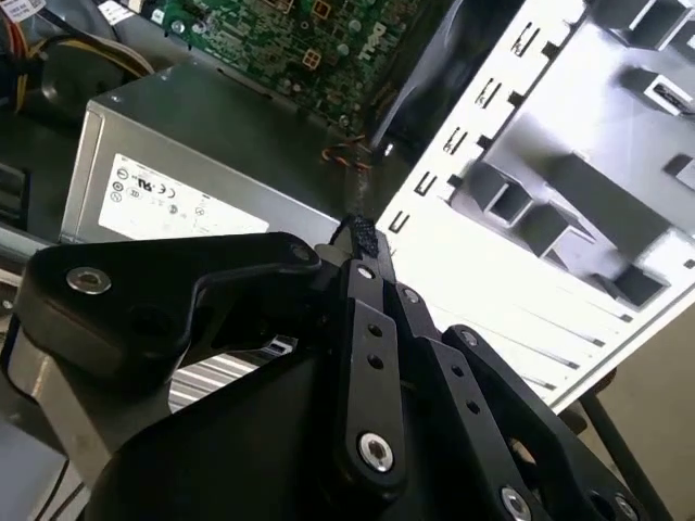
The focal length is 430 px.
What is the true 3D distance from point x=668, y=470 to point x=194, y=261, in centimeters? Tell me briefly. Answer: The estimated distance from point x=194, y=261 to point x=668, y=470 is 269.0 cm.
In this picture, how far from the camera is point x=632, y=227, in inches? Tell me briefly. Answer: Relative to the camera, point x=632, y=227 sits at a depth of 10.3 in.
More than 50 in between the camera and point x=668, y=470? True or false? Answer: True
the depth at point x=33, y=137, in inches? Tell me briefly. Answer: Measured from the camera, point x=33, y=137 is 12.1 in away.
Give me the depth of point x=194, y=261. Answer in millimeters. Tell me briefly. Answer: The camera is separated from point x=194, y=261 by 87 mm.
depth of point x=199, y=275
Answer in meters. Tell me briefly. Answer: The range from the camera to point x=199, y=275 is 0.084 m.
